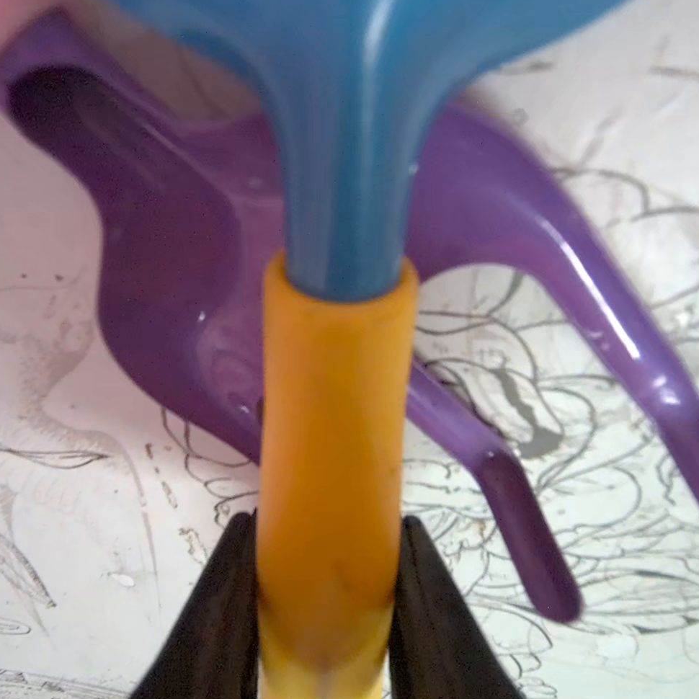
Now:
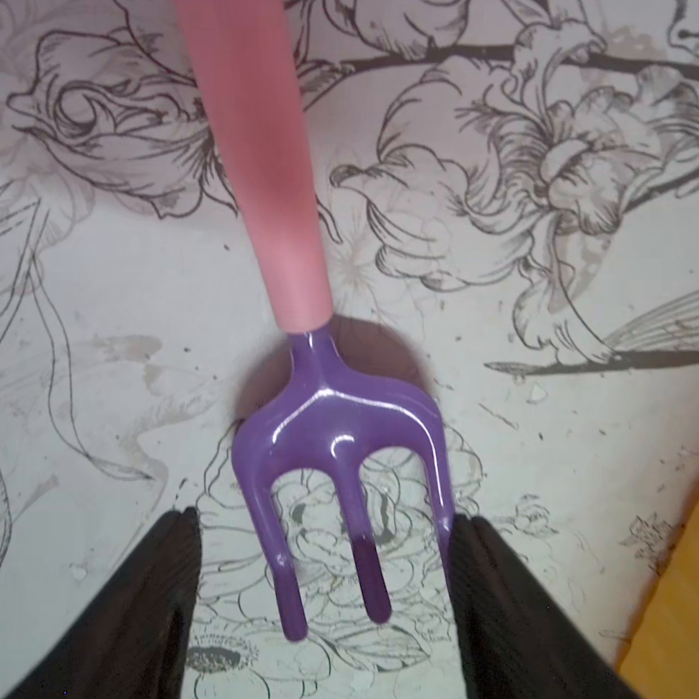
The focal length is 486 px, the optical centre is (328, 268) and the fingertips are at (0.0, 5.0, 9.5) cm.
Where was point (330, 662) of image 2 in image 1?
[543, 631]
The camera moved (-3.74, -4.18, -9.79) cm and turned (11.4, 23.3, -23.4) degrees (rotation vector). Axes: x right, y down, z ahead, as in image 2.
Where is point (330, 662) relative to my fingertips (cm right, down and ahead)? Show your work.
Match in image 1: (543, 631)
Lens distortion: small
Without the rotation = (543, 631) rotated by (-11.4, -23.3, 23.4) degrees = (153, 818)
Shift in x = 153 − 330 = -177 px
Pixels from centre = 153 − 328 = -175 px
Depth = (focal length × move right − pixels from centre × move ahead) / shift = (486 × (-3.74) − (-175) × (-9.79)) / (-177) = (-1817.64 − 1713.25) / (-177) = -3530.89 / (-177) = 19.9 cm
Right of the camera ≈ 0.1 cm
Down from the camera ≈ 15.2 cm
Offset = (right, down, depth) − fingertips = (0.1, 15.2, 19.9) − (0.0, 5.0, 9.5) = (0.1, 10.2, 10.4) cm
Between the fingers? no
